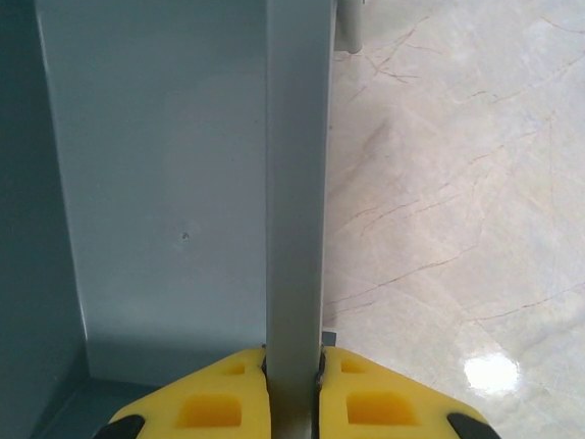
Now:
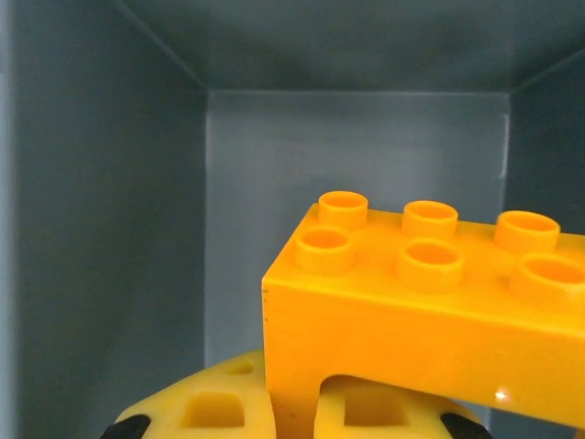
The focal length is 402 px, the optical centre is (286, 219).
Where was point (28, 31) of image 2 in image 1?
out of view
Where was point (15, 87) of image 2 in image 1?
out of view
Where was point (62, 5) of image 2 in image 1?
out of view
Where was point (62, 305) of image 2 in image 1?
out of view
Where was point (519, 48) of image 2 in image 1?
out of view
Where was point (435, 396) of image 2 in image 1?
on the gripper
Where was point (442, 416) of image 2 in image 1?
on the gripper
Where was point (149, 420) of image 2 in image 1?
on the gripper
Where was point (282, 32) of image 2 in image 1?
out of view
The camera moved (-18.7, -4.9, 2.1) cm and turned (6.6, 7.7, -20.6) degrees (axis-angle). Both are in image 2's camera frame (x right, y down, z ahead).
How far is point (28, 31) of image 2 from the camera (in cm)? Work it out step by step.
Match in image 1: out of view, so can't triangulate
Depth ≈ 7.2 cm
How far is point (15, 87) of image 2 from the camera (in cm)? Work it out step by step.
Match in image 1: out of view, so can't triangulate
Depth ≈ 6.9 cm
